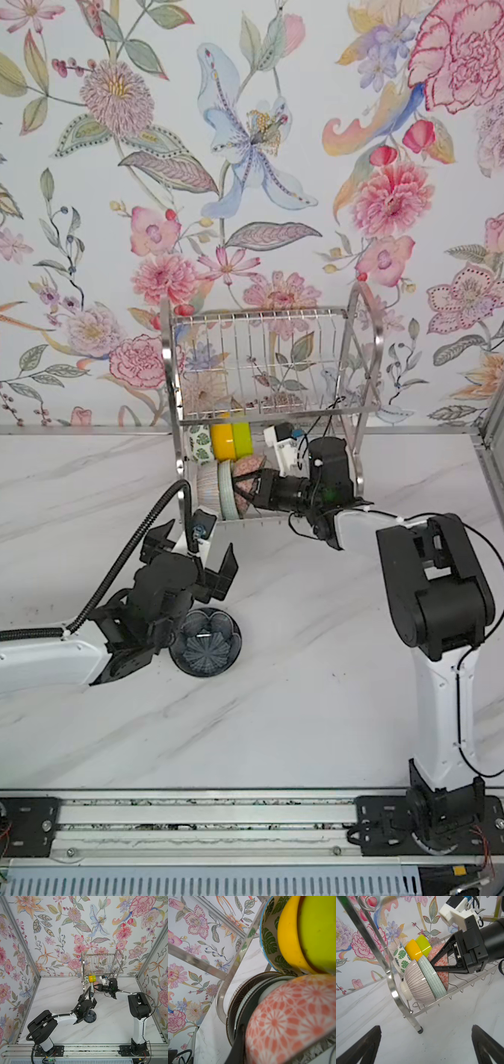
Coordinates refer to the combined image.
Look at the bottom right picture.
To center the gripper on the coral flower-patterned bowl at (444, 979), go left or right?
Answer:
right
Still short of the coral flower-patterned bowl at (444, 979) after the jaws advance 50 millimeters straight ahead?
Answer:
Yes
